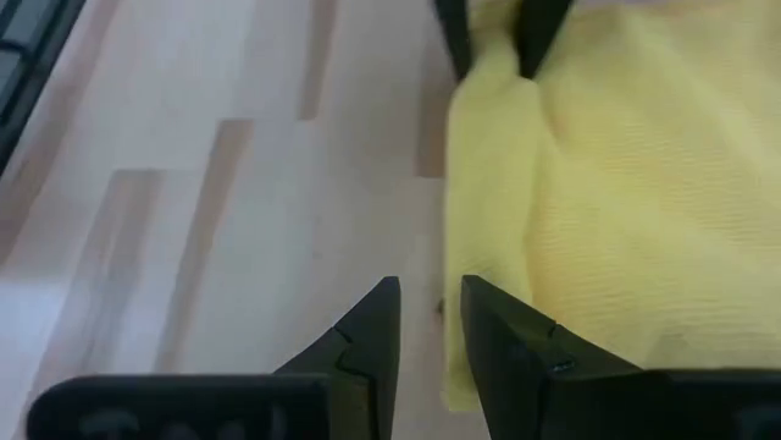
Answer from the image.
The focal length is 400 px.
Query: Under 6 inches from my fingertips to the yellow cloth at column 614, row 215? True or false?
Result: True.
